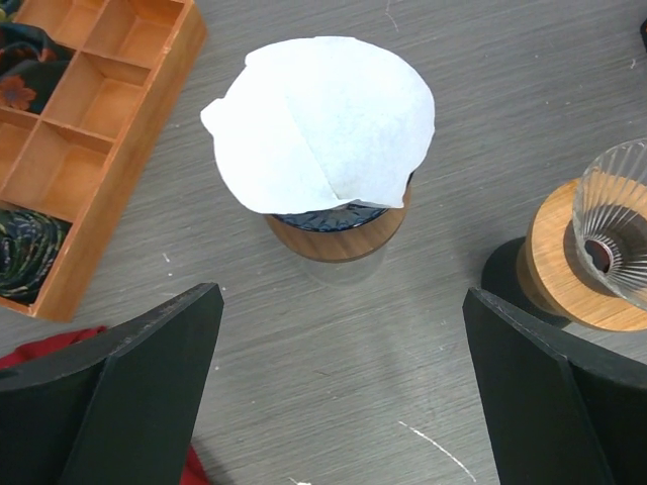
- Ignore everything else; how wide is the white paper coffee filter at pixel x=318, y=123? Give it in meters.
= 0.110
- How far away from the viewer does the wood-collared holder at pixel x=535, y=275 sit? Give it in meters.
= 0.271
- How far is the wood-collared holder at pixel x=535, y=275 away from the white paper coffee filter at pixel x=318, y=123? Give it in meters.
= 0.163
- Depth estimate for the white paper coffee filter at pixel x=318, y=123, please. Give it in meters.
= 0.213
